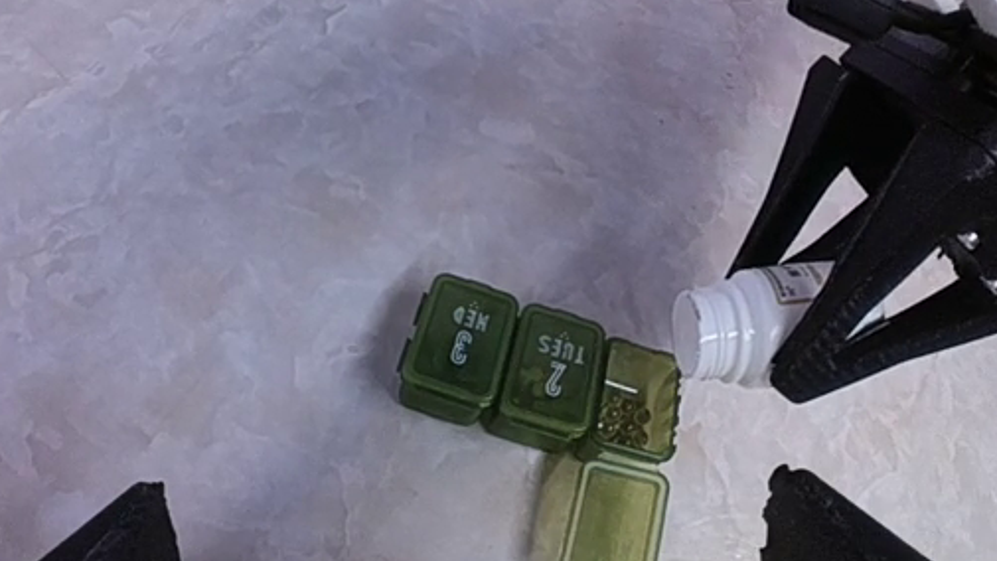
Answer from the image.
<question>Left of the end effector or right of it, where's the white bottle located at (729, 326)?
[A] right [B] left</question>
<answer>[A]</answer>
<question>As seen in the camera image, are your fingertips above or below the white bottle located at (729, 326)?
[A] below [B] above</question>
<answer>[A]</answer>
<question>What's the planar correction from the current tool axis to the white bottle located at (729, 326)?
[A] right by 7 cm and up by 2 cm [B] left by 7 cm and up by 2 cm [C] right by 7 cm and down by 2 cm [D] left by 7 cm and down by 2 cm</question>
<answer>[C]</answer>
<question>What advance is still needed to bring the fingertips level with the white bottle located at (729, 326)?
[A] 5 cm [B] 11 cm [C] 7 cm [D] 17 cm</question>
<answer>[C]</answer>
